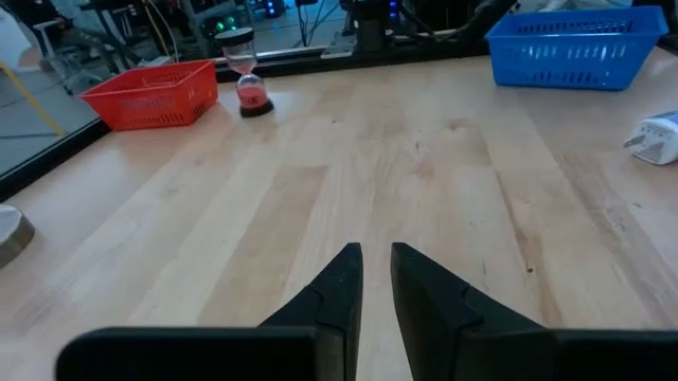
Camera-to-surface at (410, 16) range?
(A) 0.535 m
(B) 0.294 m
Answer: (A)
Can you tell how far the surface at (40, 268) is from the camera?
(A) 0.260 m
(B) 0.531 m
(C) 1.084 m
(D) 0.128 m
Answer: (A)
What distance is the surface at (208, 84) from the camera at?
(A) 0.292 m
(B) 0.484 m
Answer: (B)
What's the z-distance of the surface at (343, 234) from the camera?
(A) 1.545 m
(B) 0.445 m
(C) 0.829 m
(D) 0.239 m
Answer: (D)
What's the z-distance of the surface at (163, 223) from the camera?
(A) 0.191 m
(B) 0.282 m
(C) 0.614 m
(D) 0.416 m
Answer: (B)
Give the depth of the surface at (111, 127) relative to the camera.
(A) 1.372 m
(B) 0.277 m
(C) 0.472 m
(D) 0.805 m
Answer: (C)
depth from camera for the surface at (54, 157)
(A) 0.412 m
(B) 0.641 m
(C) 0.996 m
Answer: (A)
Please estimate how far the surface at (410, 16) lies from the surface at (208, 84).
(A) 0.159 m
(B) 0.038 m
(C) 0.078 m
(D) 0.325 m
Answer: (D)
